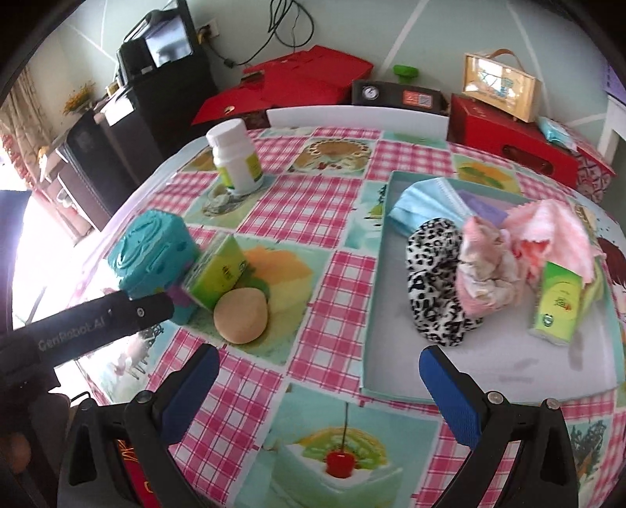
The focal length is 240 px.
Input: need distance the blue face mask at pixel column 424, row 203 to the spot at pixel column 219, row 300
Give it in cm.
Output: Straight line: 20.6 centimetres.
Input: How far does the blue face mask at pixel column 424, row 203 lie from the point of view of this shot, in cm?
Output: I'd estimate 19.9 centimetres.
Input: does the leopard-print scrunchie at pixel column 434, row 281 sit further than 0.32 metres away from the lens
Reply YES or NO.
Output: NO
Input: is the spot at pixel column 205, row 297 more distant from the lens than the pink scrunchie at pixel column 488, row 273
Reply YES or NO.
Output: YES
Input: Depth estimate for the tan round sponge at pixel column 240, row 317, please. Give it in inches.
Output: The tan round sponge at pixel column 240, row 317 sits about 7.5 inches away.
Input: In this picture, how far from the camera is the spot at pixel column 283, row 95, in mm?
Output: The depth is 437 millimetres.
